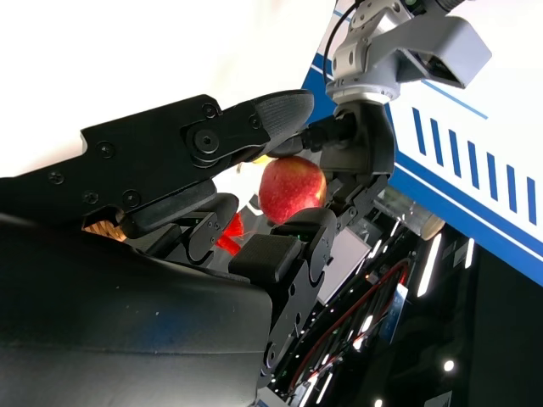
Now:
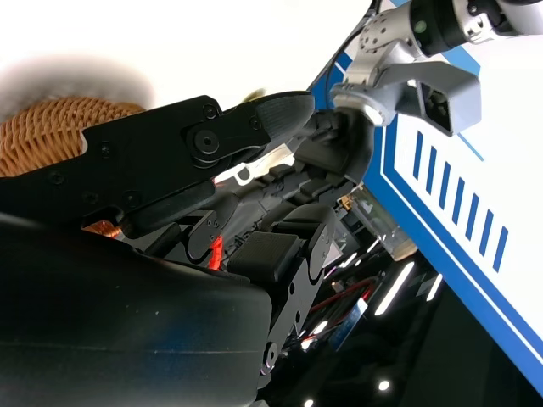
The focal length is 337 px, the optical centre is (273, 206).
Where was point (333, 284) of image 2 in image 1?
[366, 277]
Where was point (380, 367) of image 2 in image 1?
[439, 348]
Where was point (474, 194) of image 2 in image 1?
[488, 153]
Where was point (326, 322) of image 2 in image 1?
[371, 317]
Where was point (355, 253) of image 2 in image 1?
[380, 241]
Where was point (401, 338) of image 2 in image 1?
[451, 313]
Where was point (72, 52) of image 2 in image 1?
[60, 141]
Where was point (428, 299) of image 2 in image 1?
[466, 267]
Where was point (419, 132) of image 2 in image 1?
[414, 108]
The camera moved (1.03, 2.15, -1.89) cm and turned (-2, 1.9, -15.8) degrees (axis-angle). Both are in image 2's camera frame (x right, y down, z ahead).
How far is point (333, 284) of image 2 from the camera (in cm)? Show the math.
In image 1: (366, 277)
Lens distortion: small
With the camera's turn undone = (366, 277) rotated by (2, -1.9, 15.8) degrees = (333, 285)
Disparity in y = 285 - 284 = 1 px, too small to triangulate
Depth by eye ≈ 618.9 cm
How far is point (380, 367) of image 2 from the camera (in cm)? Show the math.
In image 1: (439, 348)
Lens distortion: small
With the camera's turn undone = (439, 348) rotated by (2, -1.9, 15.8) degrees = (381, 370)
Disparity in y = 370 - 367 = 3 px, too small to triangulate
Depth by eye ≈ 393.4 cm
